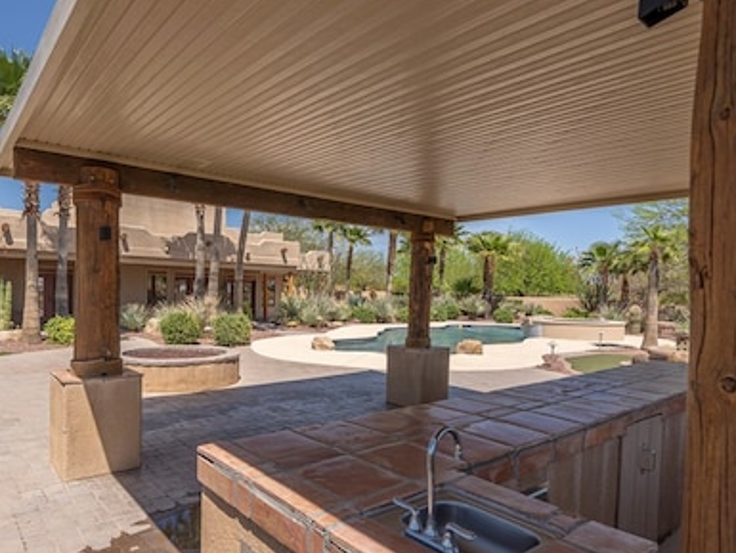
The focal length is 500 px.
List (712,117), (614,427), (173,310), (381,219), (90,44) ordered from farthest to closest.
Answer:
(173,310) → (381,219) → (614,427) → (90,44) → (712,117)

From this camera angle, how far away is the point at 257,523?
1740mm

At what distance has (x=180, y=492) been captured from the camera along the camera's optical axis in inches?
165

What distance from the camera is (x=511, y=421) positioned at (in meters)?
2.93

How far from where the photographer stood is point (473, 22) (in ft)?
8.65

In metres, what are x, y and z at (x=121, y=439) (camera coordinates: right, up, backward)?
(-2.41, -1.58, -4.55)

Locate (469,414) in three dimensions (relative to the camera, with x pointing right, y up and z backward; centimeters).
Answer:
(58, -83, -306)

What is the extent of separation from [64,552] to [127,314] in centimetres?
1354

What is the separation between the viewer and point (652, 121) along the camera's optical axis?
4091 mm

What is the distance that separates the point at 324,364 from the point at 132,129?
8.25 m

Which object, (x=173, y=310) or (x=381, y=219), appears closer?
(x=381, y=219)

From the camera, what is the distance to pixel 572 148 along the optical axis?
4.77 metres

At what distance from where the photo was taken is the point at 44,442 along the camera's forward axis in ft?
17.1

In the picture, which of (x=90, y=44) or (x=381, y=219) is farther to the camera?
(x=381, y=219)

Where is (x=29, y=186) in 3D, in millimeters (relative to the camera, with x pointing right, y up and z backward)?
(-9249, 2437, -12806)

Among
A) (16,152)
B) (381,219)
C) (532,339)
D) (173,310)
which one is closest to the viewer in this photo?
(16,152)

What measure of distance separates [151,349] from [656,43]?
920cm

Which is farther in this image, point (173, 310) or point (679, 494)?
point (173, 310)

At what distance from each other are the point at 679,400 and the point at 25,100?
5163 mm

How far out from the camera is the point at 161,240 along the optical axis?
713 inches

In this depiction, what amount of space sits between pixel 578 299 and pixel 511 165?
26976 mm

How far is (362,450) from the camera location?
7.64ft

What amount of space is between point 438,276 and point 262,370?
21459 millimetres
